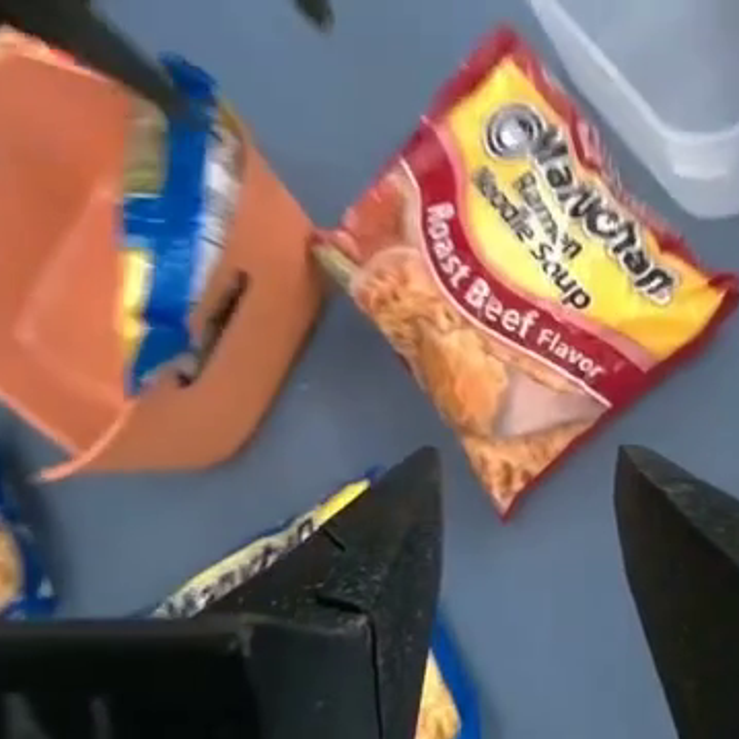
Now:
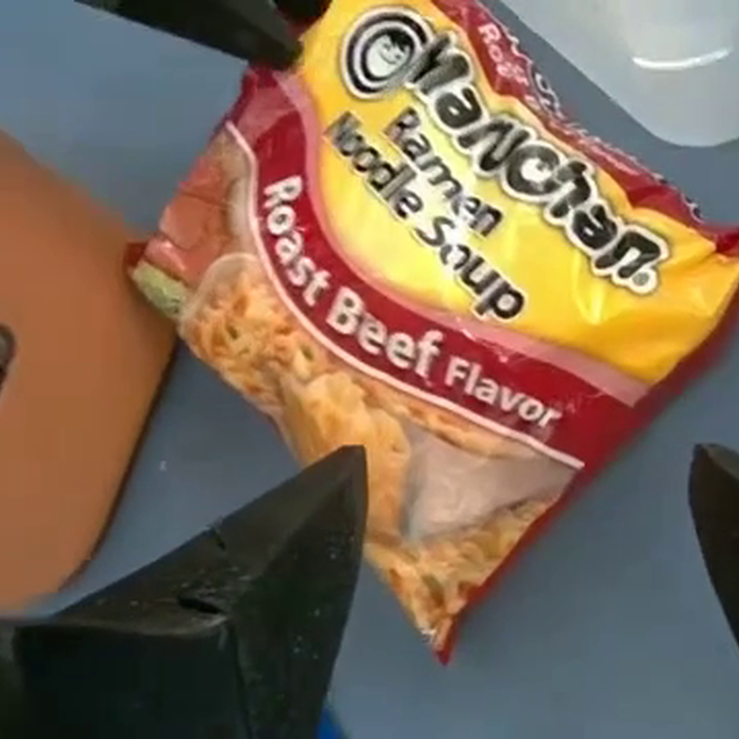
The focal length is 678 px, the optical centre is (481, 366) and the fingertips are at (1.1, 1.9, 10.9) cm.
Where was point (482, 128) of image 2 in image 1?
[573, 190]
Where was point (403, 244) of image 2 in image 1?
[520, 256]
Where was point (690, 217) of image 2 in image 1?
[694, 263]
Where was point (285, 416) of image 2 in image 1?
[418, 357]
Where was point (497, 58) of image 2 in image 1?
[585, 146]
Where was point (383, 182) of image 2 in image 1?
[510, 216]
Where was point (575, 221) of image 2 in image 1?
[625, 256]
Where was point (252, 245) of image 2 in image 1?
[417, 244]
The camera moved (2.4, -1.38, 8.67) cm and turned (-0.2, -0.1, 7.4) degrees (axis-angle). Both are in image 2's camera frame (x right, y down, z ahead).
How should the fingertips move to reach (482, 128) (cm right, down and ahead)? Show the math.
In image 1: (573, 190)
Lens distortion: small
With the camera's turn undone = (573, 190) rotated by (0.2, 0.1, -7.4) degrees = (551, 177)
Parallax in x = 551 − 482 = 69 px
Pixels from centre = 551 − 481 = 70 px
Depth = (focal length × move right − pixels from centre × move ahead) / parallax = (678 × 2.4 − 70 × 8.67) / 69 = (1627.2 − 606.9) / 69 = 1020.3 / 69 = 14.8 cm
Right of the camera = (x − centre x) × depth / focal length = (482 − 481) × 14.8 / 678 = 0.0 cm
Down from the camera = (y − centre y) × depth / focal length = (128 − 366) × 14.8 / 678 = -5.2 cm
Offset = (right, down, depth) − fingertips = (0.0, -5.2, 14.8) − (1.1, 1.9, 10.9) = (-1.1, -7.1, 3.9) cm
Between the fingers? no
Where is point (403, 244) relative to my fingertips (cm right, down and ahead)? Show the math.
In image 1: (520, 256)
Lens distortion: small
With the camera's turn undone = (520, 256) rotated by (0.2, 0.1, -7.4) degrees = (507, 249)
Parallax in x = 507 − 403 = 104 px
Pixels from centre = 507 − 481 = 26 px
Depth = (focal length × move right − pixels from centre × move ahead) / parallax = (678 × 2.4 − 26 × 8.67) / 104 = (1627.2 − 225.42) / 104 = 1401.78 / 104 = 13.5 cm
Right of the camera = (x − centre x) × depth / focal length = (403 − 481) × 13.5 / 678 = -1.6 cm
Down from the camera = (y − centre y) × depth / focal length = (244 − 366) × 13.5 / 678 = -2.4 cm
Offset = (right, down, depth) − fingertips = (-1.6, -2.4, 13.5) − (1.1, 1.9, 10.9) = (-2.7, -4.3, 2.6) cm
Between the fingers? no
